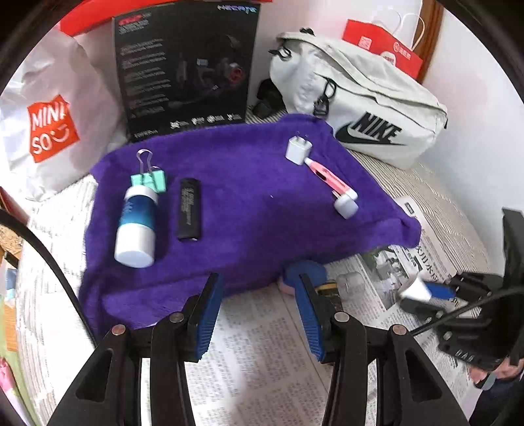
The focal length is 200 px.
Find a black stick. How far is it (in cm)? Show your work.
Position in the image: (189, 210)
Edge pixels: (178, 209), (201, 209)
Apparent size = 201 - 178 = 23 px
Actual size ~ 2.3 cm
Distance from the camera = focal length * actual size / apparent size = 200 * 2.3 / 23 = 20.0 cm
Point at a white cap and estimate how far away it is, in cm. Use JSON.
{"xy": [346, 206], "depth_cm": 21.4}
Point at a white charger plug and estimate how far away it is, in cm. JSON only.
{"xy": [297, 151], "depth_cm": 25.7}
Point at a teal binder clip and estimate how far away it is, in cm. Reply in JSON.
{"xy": [151, 180], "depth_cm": 20.4}
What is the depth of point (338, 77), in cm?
23.1
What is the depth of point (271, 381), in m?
0.126
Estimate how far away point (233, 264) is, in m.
0.177
